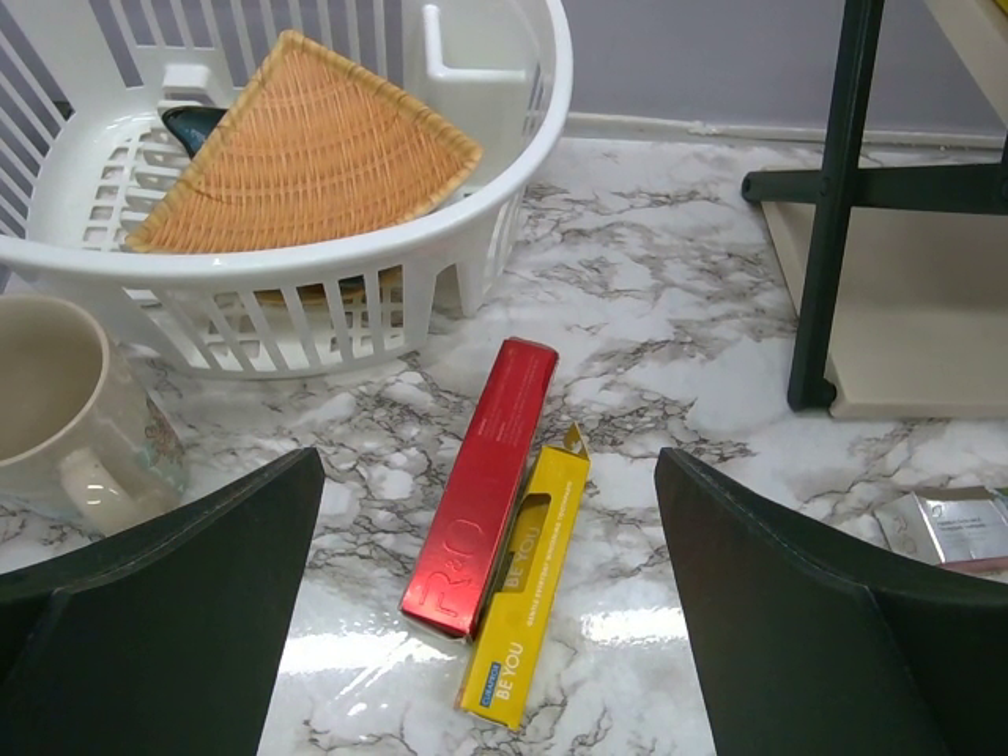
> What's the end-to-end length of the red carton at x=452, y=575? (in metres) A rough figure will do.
0.19 metres
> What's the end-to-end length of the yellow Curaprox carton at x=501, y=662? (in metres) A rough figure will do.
0.18 metres
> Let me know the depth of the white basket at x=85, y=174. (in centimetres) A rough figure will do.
50 centimetres
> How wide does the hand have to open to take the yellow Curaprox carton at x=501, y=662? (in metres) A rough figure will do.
0.03 metres
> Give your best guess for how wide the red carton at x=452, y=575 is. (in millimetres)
40 millimetres
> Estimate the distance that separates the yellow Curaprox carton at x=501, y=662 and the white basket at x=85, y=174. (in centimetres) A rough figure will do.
50 centimetres
